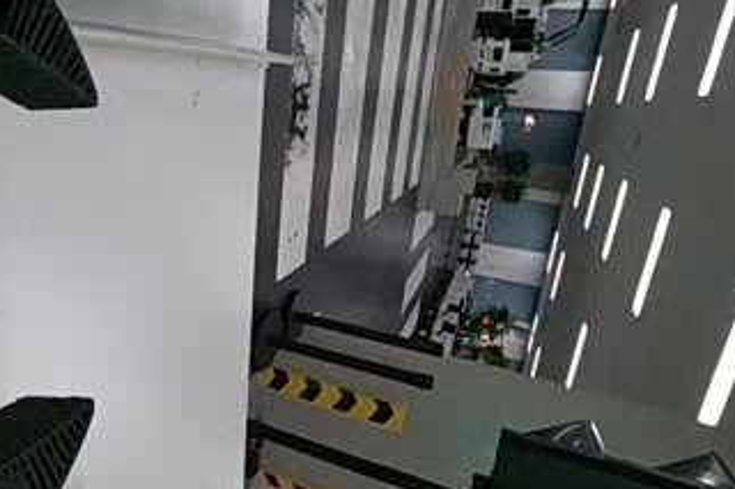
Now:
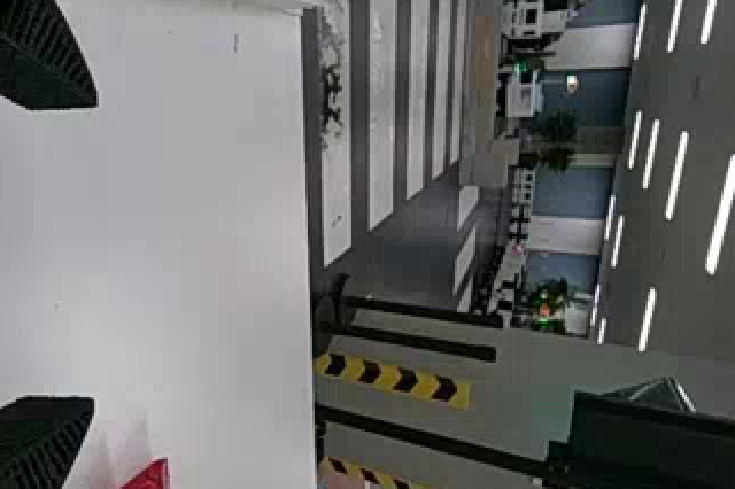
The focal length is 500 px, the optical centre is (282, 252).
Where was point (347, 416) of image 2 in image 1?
[282, 435]
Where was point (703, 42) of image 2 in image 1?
[648, 100]
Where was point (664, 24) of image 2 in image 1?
[616, 77]
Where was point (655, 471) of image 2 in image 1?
out of view
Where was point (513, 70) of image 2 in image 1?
[477, 103]
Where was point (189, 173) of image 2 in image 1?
[135, 225]
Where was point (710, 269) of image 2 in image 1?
[636, 311]
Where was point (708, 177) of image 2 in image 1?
[641, 226]
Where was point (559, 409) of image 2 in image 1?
[486, 441]
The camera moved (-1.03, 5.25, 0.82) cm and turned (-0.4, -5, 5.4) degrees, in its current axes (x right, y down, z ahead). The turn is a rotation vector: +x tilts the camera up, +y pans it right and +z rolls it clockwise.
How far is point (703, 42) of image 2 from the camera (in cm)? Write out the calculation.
Match in image 1: (648, 100)
Lens distortion: small
With the camera's turn undone = (648, 100) rotated by (0.4, 5, -5.4) degrees = (703, 47)
Disparity in y = 47 − 42 = 5 px, too small to triangulate
Estimated depth ≈ 660.2 cm
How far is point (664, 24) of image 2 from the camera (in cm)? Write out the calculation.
Match in image 1: (616, 77)
Lens distortion: small
With the camera's turn undone = (616, 77) rotated by (0.4, 5, -5.4) degrees = (664, 27)
Disparity in y = 27 − 24 = 3 px, too small to triangulate
Estimated depth ≈ 914.4 cm
